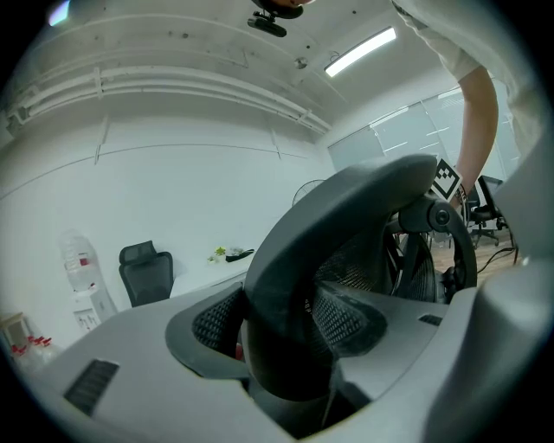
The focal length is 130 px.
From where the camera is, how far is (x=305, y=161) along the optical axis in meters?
2.827

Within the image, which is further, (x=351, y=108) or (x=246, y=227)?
(x=351, y=108)

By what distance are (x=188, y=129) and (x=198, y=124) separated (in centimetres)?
19.8

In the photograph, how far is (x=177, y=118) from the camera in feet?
4.238

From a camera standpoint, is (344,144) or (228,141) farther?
(344,144)

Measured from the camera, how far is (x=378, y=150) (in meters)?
2.164

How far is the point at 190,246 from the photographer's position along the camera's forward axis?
1.227 m

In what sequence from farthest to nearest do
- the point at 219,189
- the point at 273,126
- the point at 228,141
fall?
the point at 273,126, the point at 228,141, the point at 219,189

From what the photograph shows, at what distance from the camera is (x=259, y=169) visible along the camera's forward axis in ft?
6.514

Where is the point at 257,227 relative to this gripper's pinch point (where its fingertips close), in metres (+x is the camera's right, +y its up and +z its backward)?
(-0.270, -0.048, -1.646)

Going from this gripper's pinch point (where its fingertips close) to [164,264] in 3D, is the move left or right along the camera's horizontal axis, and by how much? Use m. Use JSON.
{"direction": "left", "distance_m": 1.047}

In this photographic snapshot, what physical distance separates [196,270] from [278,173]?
1.899m

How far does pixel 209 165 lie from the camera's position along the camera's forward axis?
150.7 cm

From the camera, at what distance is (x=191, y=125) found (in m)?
1.420

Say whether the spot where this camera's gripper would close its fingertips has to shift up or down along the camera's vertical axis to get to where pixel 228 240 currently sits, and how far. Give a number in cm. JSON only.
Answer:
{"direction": "down", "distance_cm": 19.9}

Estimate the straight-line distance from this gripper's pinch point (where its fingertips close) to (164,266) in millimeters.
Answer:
1386

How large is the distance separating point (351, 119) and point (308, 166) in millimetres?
1586

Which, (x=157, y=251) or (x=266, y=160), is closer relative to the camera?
(x=157, y=251)

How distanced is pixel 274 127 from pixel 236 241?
8.113ft

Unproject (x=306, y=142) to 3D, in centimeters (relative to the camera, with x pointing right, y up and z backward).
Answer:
(78.8, 203.6, -309.0)

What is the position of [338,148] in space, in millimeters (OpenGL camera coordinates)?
(1521, 1753, -2795)

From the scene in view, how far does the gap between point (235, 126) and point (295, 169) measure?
1382mm

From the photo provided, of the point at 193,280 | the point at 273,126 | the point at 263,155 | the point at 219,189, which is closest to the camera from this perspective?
the point at 193,280

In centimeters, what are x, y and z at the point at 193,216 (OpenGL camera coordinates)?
(-91.7, 3.2, -129.7)

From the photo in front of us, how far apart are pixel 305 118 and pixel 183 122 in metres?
2.317

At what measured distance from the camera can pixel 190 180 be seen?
1.338 metres

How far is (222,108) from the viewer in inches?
70.30
